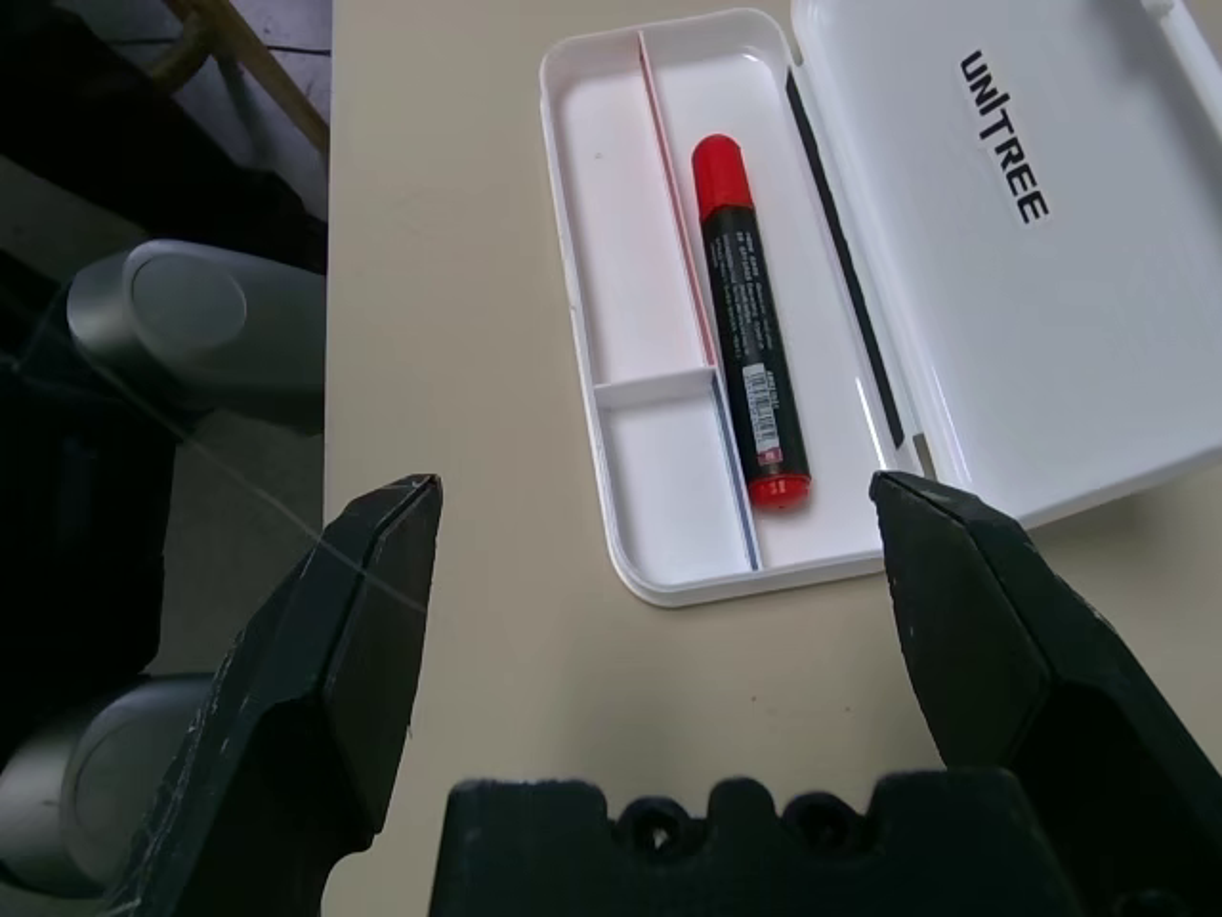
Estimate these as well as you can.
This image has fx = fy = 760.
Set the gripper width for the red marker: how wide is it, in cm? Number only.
1.8
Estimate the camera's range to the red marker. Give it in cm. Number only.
22.0
